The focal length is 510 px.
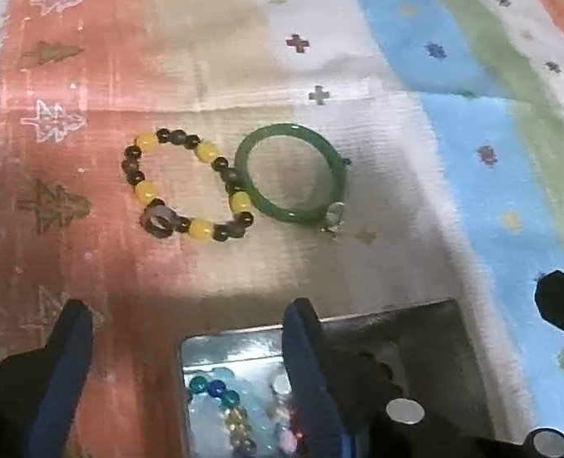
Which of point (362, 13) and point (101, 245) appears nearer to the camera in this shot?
point (101, 245)

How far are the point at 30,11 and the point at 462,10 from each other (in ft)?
1.433

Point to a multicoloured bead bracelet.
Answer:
(236, 439)

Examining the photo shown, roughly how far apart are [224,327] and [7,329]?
114 millimetres

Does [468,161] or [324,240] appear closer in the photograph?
[324,240]

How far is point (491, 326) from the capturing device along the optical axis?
1.038ft

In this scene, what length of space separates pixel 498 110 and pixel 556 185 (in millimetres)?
85

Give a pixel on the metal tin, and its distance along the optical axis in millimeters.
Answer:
(427, 331), 256 millimeters

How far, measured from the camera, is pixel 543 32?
55.0cm

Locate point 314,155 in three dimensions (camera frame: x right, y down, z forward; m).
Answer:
(0.023, -0.050, 0.344)

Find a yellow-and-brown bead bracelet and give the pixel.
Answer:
(186,185)

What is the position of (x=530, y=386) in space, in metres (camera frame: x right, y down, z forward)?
(0.169, 0.105, 0.303)

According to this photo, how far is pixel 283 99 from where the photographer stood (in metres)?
0.358

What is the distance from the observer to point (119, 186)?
289mm

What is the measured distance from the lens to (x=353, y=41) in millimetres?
414

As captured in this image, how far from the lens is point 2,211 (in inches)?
10.05

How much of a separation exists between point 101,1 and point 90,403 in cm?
30.5

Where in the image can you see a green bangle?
(290,173)

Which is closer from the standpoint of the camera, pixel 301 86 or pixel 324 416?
pixel 324 416

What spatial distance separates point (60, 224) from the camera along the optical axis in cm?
26.4

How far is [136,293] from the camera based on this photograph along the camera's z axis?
0.261 meters
